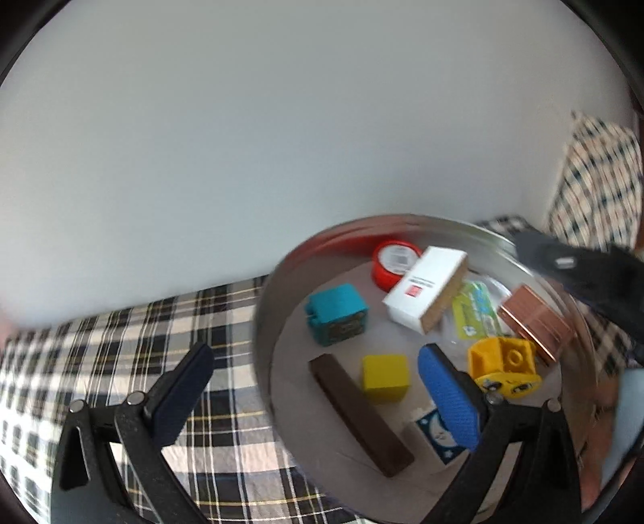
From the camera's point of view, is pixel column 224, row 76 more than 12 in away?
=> nope
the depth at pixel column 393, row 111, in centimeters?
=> approx. 21.0 cm
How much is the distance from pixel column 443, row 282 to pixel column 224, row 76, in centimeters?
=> approx. 25.5 cm
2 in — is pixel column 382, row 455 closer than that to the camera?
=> nope
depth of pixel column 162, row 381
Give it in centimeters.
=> approx. 6.8 cm
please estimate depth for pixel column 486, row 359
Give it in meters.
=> approx. 0.129 m
